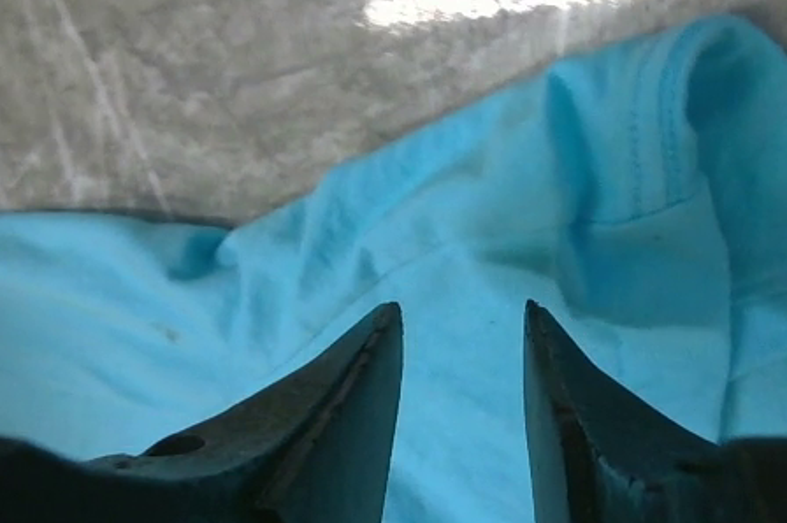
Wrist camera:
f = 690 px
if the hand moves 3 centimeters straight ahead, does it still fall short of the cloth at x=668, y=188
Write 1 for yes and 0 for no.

0

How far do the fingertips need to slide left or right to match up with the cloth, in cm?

Right by 4.4 centimeters

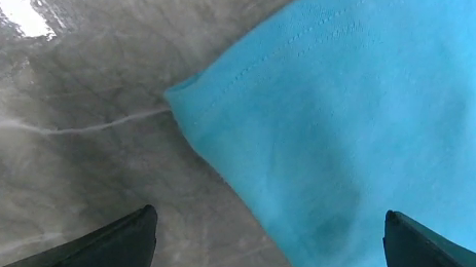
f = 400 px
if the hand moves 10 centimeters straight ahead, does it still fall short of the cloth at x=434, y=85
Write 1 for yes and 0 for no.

0

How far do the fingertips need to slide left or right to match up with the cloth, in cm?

Right by 6.6 centimeters

